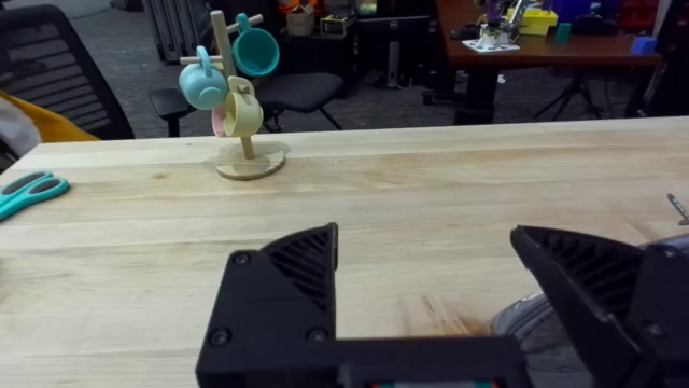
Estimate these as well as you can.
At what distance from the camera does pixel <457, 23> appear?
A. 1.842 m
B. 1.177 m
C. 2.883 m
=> A.
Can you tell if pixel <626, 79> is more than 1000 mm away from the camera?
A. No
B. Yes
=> B.
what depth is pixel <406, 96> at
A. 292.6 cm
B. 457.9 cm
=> A.
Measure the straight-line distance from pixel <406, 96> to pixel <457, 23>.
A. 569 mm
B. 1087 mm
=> B.
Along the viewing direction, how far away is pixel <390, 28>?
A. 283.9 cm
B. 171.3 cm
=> A.
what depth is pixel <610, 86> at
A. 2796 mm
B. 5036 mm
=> A.
